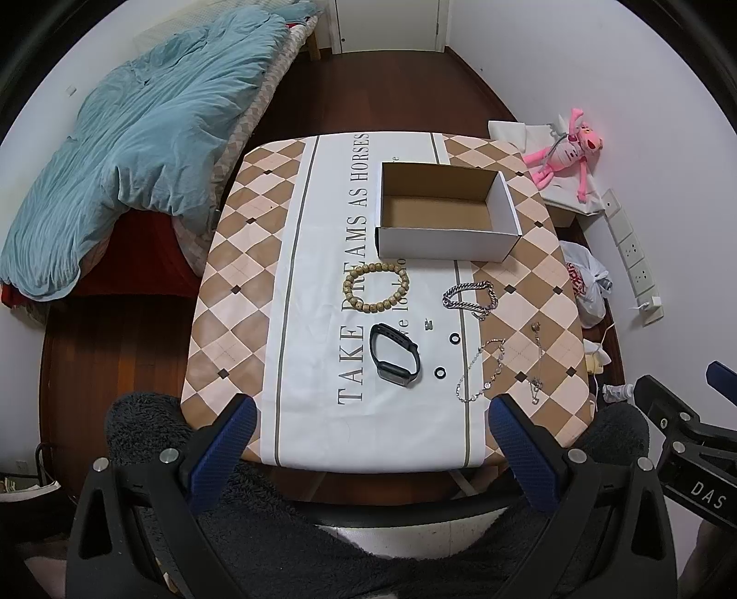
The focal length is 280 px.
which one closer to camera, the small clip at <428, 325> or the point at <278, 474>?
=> The small clip at <428, 325>.
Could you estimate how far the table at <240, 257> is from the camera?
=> 38.5 cm.
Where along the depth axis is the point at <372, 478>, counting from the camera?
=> 65.3 cm.
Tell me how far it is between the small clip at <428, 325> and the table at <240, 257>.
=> 28.6 cm.
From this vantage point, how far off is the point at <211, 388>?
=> 32.1 cm.
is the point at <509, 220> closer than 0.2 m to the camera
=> No.
